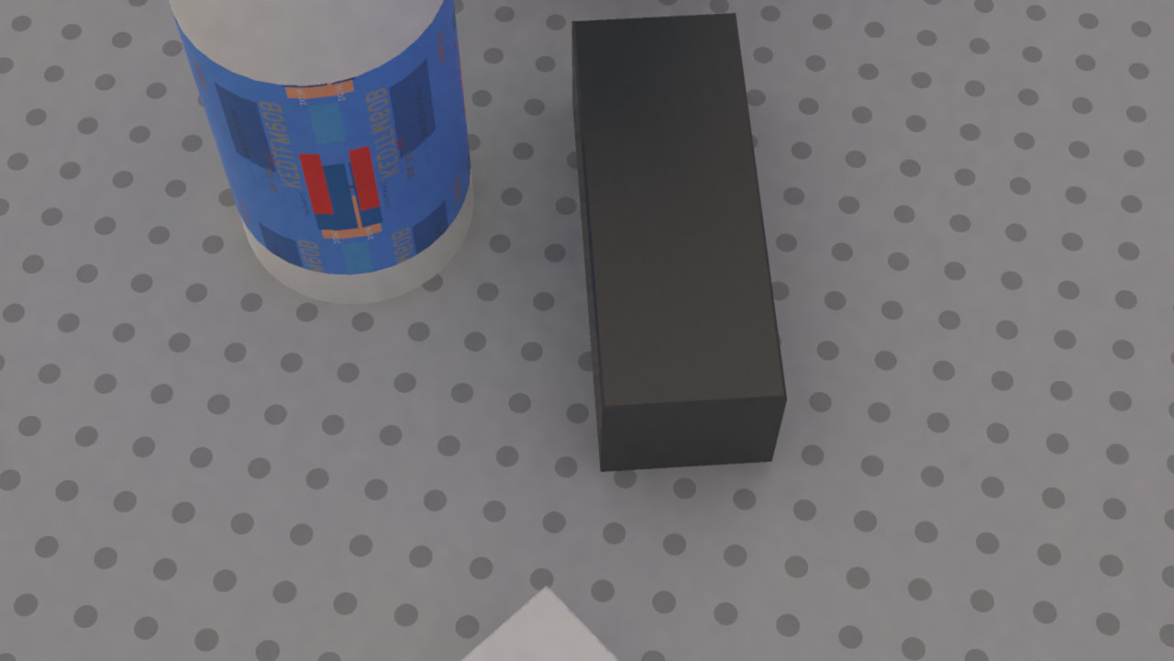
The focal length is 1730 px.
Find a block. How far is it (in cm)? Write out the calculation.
Location: (674, 245)
Edge pixels: (661, 16), (695, 466)
Size in the image = √((695 - 661)² + (466 - 16)²) = 451 px
Real size ≈ 11.1 cm
Distance from the camera = focal length × real size / size in the image = 1730 × 11.1 / 451 = 42.6 cm
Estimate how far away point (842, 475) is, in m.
0.41
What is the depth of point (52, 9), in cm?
47.3
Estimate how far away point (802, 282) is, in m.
0.43
